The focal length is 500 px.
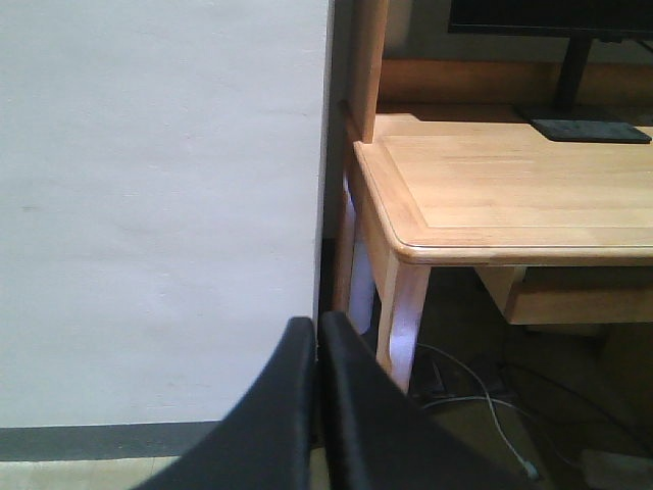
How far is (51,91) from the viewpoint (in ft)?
2.314

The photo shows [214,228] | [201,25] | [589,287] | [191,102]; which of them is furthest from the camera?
[214,228]

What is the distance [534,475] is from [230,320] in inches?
30.63

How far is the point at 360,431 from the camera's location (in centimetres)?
7.2

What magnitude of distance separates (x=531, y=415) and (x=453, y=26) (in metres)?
0.995

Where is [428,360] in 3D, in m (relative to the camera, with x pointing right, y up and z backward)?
(0.317, -0.388, -1.426)

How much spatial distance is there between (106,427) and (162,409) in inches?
5.03

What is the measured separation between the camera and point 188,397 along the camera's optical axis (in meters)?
1.035

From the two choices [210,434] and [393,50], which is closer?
[210,434]

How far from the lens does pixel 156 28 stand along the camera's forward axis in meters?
0.674

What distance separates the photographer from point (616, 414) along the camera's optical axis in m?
1.295

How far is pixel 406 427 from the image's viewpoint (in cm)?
7.3

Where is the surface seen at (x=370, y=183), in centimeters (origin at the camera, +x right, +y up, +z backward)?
(7.4, 5.4, -67.2)

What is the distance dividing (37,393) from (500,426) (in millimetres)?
1047

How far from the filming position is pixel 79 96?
71.2cm

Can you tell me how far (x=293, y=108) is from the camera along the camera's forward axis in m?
0.742

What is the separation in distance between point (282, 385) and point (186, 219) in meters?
0.768

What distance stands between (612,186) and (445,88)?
15.52 inches

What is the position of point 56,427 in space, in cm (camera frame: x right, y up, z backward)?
(-53.6, -42.2, -105.0)

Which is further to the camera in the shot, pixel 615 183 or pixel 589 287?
pixel 615 183

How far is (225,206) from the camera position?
818 mm

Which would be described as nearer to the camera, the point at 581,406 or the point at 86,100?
the point at 86,100

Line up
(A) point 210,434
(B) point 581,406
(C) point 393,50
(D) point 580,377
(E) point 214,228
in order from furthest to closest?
(D) point 580,377, (B) point 581,406, (C) point 393,50, (E) point 214,228, (A) point 210,434
